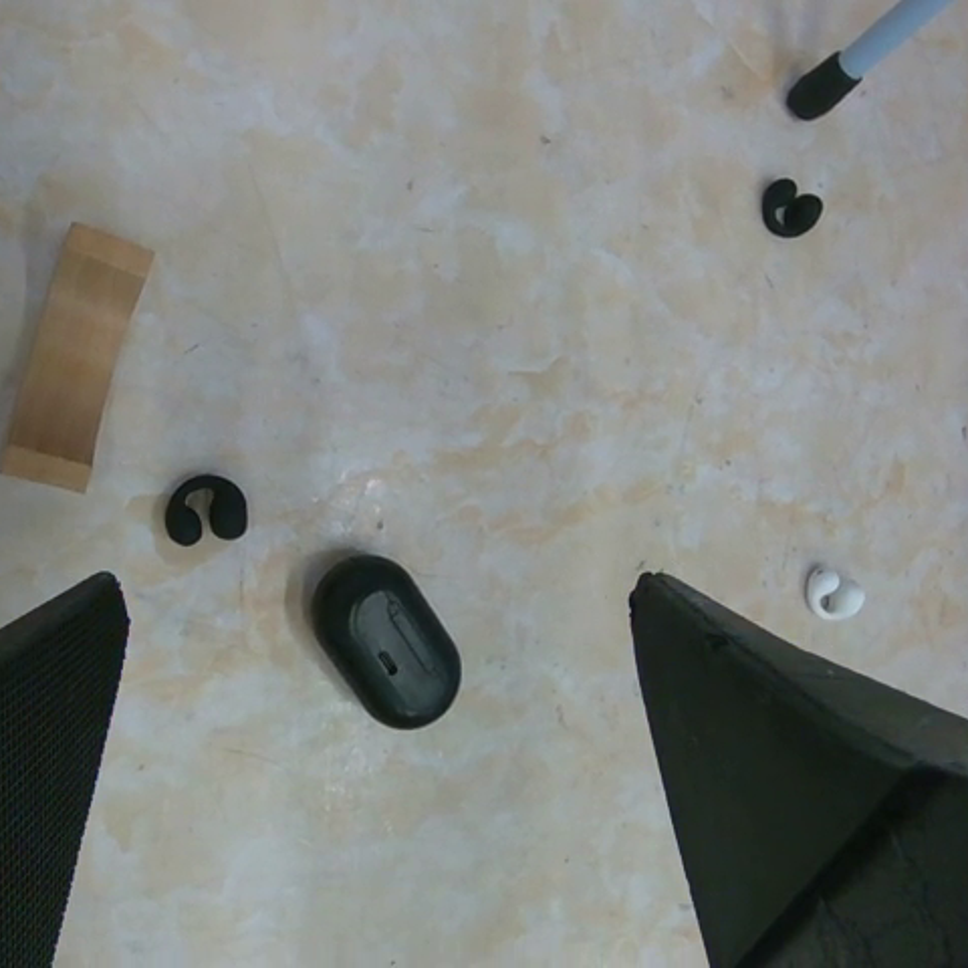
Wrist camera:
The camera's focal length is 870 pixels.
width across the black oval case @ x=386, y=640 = 4 cm
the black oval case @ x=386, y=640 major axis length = 6 cm
